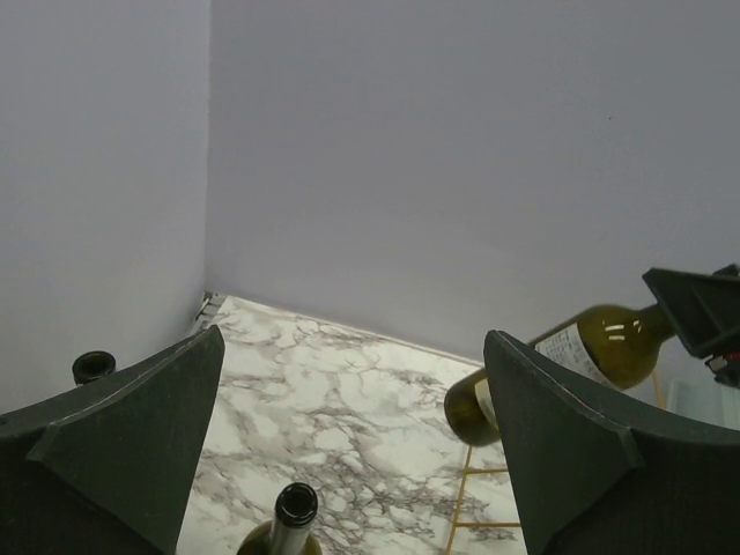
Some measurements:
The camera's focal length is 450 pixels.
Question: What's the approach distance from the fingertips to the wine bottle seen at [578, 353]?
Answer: 4.6 in

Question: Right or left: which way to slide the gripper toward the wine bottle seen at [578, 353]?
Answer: right

